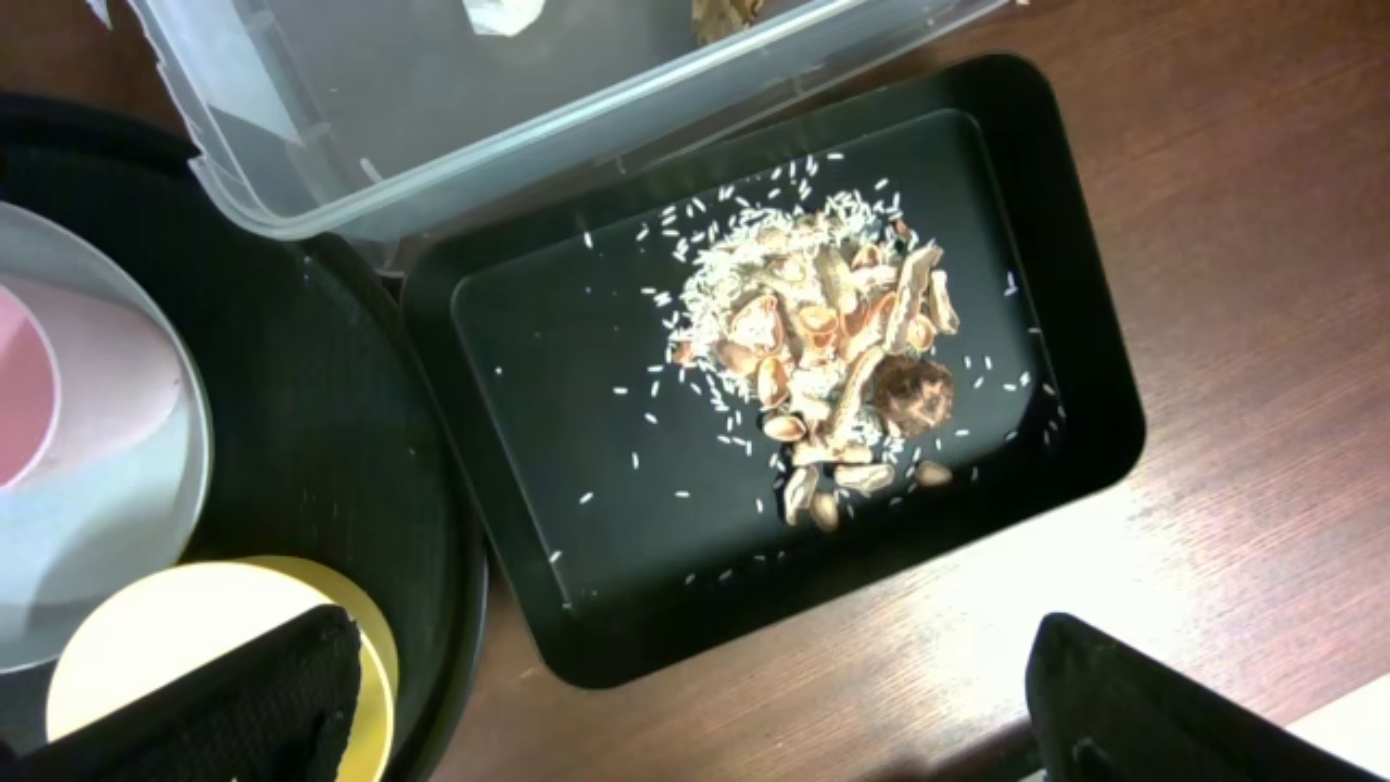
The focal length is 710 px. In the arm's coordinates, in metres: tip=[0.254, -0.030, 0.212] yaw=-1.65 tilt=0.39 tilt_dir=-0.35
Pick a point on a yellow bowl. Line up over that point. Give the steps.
Yellow bowl: at (190, 611)
Going straight down, the gripper lands at: (637, 442)
Offset right in the picture ≈ -0.165 m
Offset up in the picture ≈ -0.056 m
Picture right, in the arm's axes = (cos(yaw), sin(yaw)) = (cos(-1.65), sin(-1.65)) = (-0.079, -0.997)
Picture up, in the arm's axes = (-sin(yaw), cos(yaw)) = (0.997, -0.079)
Move = offset right × picture right + offset up × picture up = -0.165 × (-0.079, -0.997) + (-0.056) × (0.997, -0.079) = (-0.043, 0.169) m
Goal = tip + move = (0.254, -0.030) + (-0.043, 0.169) = (0.211, 0.139) m
Distance to move = √((-0.043)² + 0.169²) = 0.174 m
Lined up before the move (within 0.02 m)? 0.174 ≥ 0.02, so no
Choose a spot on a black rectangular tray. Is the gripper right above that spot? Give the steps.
Black rectangular tray: at (678, 572)
Going straight down, the gripper lands at: (637, 442)
Offset right in the picture ≈ 0.019 m
Offset up in the picture ≈ -0.060 m
Picture right, in the arm's axes = (cos(yaw), sin(yaw)) = (cos(-1.65), sin(-1.65)) = (-0.079, -0.997)
Picture up, in the arm's axes = (-sin(yaw), cos(yaw)) = (0.997, -0.079)
Move = offset right × picture right + offset up × picture up = 0.019 × (-0.079, -0.997) + (-0.060) × (0.997, -0.079) = (-0.061, -0.014) m
Goal = tip + move = (0.254, -0.030) + (-0.061, -0.014) = (0.193, -0.044) m
Distance to move = √((-0.061)² + (-0.014)²) = 0.063 m
Lined up (within 0.02 m)? 0.063 ≥ 0.02, so no
